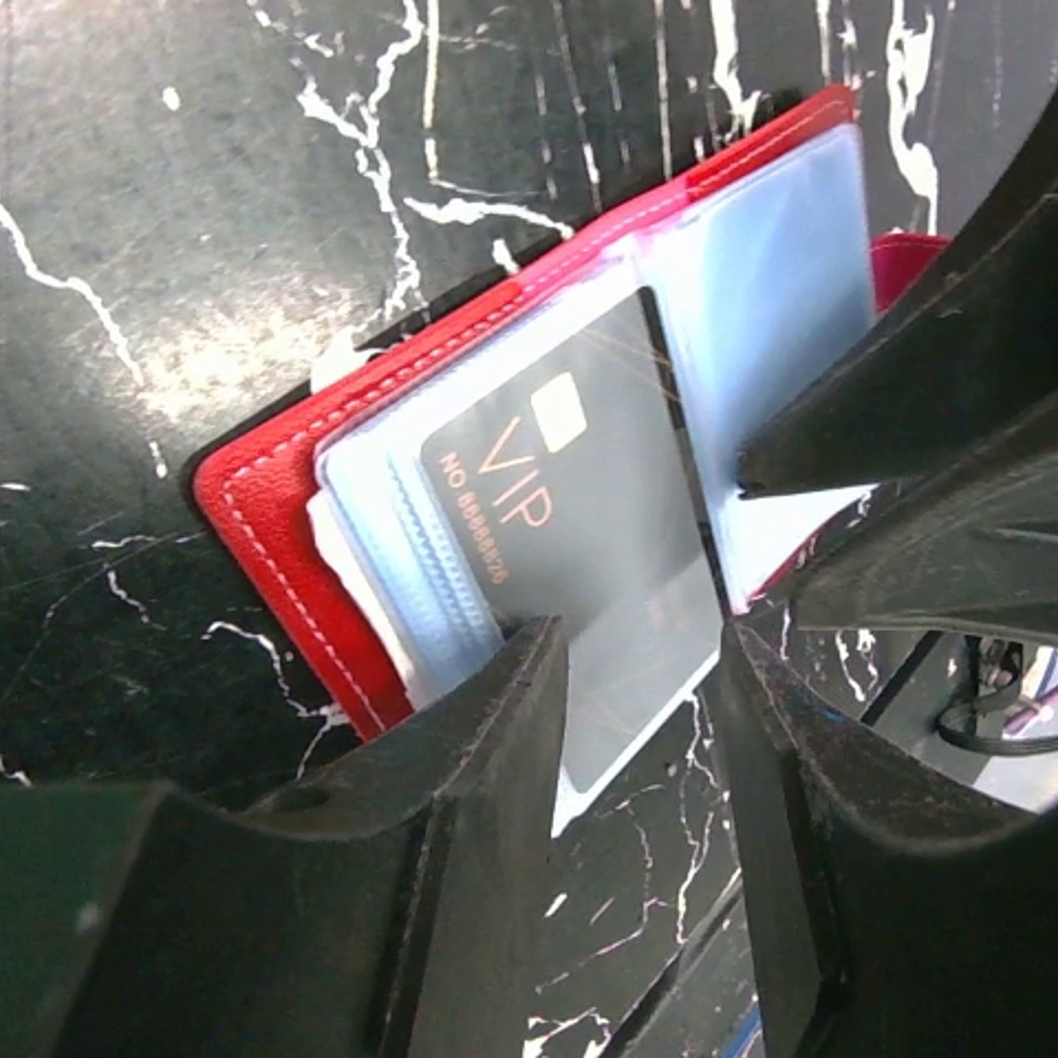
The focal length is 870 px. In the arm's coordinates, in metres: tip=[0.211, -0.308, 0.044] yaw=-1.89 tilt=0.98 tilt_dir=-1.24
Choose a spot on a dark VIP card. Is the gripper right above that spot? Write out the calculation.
Dark VIP card: at (558, 474)
Where the gripper would land: (569, 613)
Error right in the picture: about -0.002 m
Error up in the picture: about 0.027 m
Picture right, in the arm's axes = (cos(yaw), sin(yaw)) = (cos(-1.89), sin(-1.89)) = (-0.314, -0.949)
Picture up, in the arm's axes = (-sin(yaw), cos(yaw)) = (0.949, -0.314)
Move = error right * picture right + error up * picture up = -0.002 * (-0.314, -0.949) + 0.027 * (0.949, -0.314) = (0.026, -0.007) m
Target = tip + move = (0.211, -0.308) + (0.026, -0.007) = (0.237, -0.315) m
Distance to move = sqrt(0.026^2 + (-0.007)^2) = 0.027 m
Lined up (within 0.02 m)? 0.027 >= 0.02, so no
